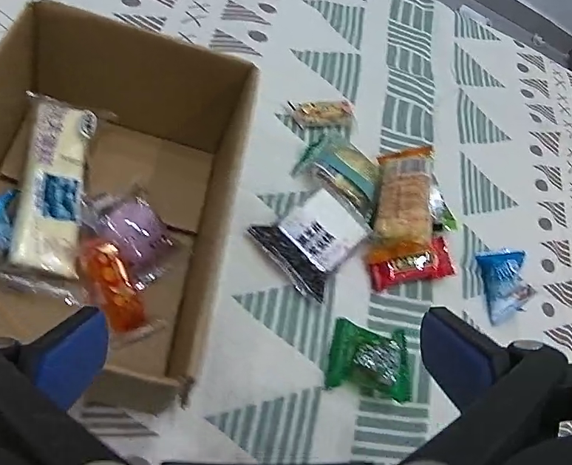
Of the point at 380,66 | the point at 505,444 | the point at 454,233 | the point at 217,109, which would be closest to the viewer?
the point at 505,444

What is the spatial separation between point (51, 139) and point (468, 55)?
1.577ft

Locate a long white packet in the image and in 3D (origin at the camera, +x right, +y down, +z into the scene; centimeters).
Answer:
(52, 193), at (-14.0, -2.2, 31.0)

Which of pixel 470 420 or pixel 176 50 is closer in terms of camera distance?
pixel 470 420

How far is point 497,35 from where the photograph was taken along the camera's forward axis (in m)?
0.64

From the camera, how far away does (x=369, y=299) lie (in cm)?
40.9

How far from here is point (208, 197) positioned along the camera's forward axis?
352 millimetres

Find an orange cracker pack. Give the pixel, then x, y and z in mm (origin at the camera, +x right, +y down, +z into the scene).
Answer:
(403,193), at (91, -30, 423)

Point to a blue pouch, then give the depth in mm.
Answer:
(502, 282), 438 mm

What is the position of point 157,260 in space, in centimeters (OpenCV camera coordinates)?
(-8.0, 1.8, 33.7)

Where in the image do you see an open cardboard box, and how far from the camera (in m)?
(229, 163), 0.310 m

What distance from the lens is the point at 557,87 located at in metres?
0.64

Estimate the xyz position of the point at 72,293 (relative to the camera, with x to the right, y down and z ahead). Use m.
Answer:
(-0.125, 0.038, 0.307)

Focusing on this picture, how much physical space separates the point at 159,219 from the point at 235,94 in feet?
0.31

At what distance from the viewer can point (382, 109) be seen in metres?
0.51

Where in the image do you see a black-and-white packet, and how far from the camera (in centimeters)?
[312, 241], 38.3 centimeters

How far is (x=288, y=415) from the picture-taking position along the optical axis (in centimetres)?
34.3

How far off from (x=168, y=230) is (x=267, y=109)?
0.15m

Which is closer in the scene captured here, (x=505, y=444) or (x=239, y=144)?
(x=505, y=444)

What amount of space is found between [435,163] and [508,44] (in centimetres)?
26.9

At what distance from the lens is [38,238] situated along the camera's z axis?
295 millimetres

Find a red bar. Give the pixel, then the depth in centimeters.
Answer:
(412, 265), 42.0 centimeters

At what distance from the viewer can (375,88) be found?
51.6cm
